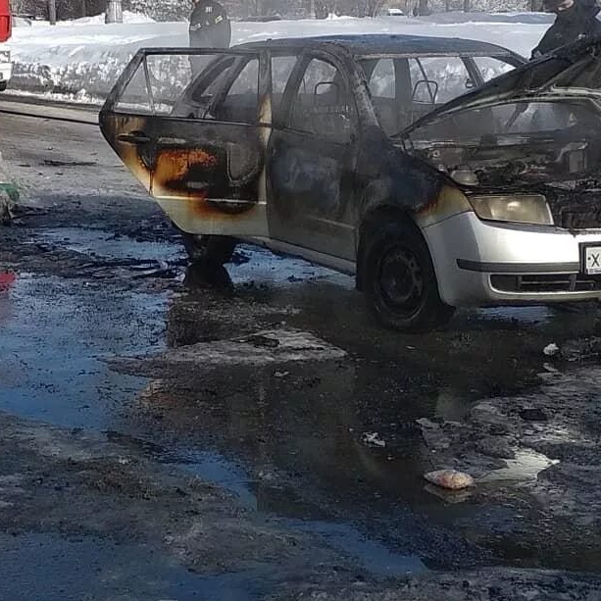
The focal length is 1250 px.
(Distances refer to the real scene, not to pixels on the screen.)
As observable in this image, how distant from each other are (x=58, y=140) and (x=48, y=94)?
916cm

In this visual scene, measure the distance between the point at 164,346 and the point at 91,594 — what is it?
3030mm

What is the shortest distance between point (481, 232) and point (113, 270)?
333cm

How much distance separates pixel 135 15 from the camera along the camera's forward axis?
197 ft

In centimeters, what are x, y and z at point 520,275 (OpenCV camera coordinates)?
(107, -12, 617)

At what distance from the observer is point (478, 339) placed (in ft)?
22.5

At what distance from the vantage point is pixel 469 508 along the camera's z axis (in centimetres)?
449

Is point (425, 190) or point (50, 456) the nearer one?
point (50, 456)

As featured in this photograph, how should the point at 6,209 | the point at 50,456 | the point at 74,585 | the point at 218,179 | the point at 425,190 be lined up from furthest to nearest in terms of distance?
the point at 6,209, the point at 218,179, the point at 425,190, the point at 50,456, the point at 74,585

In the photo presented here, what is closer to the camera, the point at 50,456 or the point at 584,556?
the point at 584,556

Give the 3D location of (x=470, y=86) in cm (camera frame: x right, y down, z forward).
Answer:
(105, -133, 784)

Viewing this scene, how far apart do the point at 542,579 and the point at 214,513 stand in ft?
3.77

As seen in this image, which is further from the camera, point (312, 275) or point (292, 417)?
point (312, 275)

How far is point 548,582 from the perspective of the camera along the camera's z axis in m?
3.89

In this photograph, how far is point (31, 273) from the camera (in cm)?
855

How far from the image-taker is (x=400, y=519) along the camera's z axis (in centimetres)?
438

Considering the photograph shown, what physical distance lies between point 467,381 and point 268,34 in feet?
75.3

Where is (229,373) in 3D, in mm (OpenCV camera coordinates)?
(-349, 358, 6181)

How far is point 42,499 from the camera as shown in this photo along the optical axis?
446 cm

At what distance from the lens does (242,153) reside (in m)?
7.76

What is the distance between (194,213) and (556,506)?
159 inches

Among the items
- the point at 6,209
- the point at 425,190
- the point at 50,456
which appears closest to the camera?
the point at 50,456

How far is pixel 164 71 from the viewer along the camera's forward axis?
8014 millimetres
